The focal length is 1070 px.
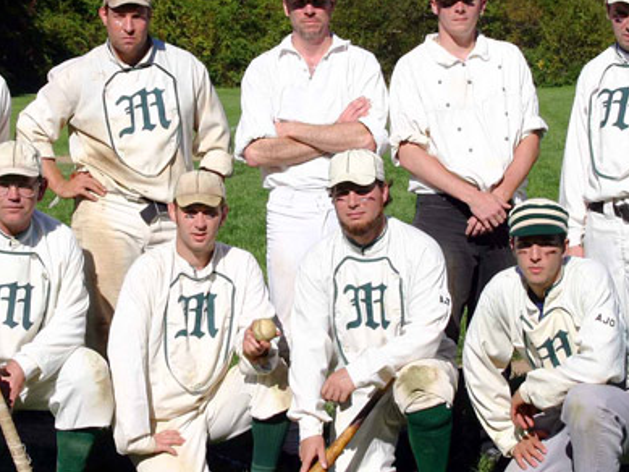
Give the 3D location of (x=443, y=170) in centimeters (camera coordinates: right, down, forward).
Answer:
(66, -34, 552)

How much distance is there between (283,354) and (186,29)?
115ft

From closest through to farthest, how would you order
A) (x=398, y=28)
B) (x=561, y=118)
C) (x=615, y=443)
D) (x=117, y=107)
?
(x=615, y=443)
(x=117, y=107)
(x=561, y=118)
(x=398, y=28)

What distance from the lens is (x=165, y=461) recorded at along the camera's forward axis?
5051 mm

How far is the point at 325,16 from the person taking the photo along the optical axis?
566 cm

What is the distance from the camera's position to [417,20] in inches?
1452

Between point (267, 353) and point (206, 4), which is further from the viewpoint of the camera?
point (206, 4)

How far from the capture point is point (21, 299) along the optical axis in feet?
16.5

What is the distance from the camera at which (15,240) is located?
16.6ft

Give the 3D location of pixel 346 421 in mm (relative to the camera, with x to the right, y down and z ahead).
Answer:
(154, 896, 5265)

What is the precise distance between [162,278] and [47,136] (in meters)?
1.11

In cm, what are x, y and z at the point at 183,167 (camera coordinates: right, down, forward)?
(-70, -37, 571)

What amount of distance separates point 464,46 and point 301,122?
935 mm

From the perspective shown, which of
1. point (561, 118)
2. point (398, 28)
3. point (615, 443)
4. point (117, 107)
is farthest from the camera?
point (398, 28)

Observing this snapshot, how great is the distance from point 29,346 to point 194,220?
3.19ft

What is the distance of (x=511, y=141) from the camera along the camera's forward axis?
5.57 meters

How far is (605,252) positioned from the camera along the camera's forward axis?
5335 millimetres

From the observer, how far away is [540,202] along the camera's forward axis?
491 centimetres

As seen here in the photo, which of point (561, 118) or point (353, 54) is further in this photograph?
point (561, 118)

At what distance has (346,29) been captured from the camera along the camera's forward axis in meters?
36.5

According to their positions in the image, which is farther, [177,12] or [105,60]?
[177,12]

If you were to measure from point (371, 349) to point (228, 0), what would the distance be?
38842 millimetres

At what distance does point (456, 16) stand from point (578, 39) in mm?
33709
